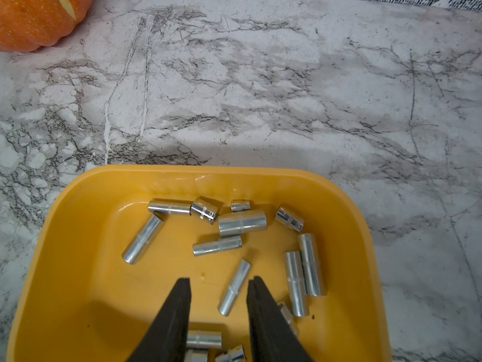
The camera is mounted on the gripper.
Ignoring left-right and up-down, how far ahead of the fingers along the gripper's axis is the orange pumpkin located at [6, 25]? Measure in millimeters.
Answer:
250 millimeters
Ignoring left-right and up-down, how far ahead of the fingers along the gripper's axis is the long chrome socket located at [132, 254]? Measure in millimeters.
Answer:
82 millimeters
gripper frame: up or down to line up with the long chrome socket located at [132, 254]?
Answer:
down
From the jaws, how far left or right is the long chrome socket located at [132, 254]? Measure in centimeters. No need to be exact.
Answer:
9 centimeters to the left
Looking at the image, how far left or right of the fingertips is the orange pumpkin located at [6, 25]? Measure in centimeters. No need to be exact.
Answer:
28 centimeters to the left
